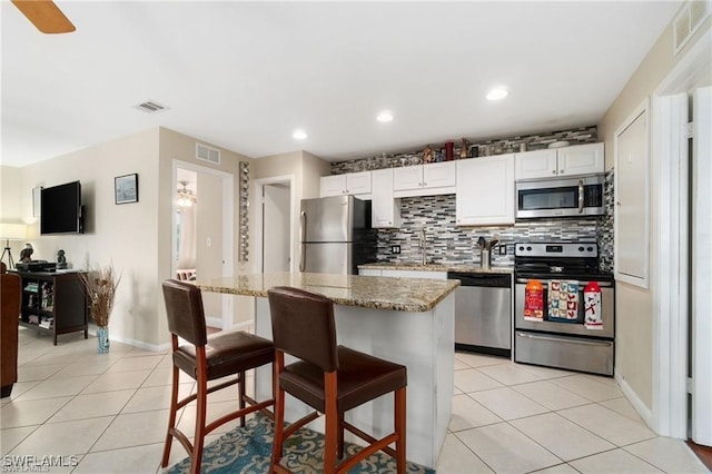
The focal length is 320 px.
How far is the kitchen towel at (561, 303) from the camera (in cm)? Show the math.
Endpoints: (563, 280), (563, 321)
True size: about 37.3 cm
Size in the image = 321 - 280 = 41 px
Distance from the camera = focal length * true size / size in the image = 320 * 37.3 / 41 = 291.1 cm
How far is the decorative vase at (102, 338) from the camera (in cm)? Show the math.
Endpoints: (102, 326), (104, 353)
True size: about 28.4 cm
Size in the image = sqrt((104 - 102)^2 + (353 - 326)^2) = 27 px
Distance from the camera = focal length * true size / size in the image = 320 * 28.4 / 27 = 336.6 cm
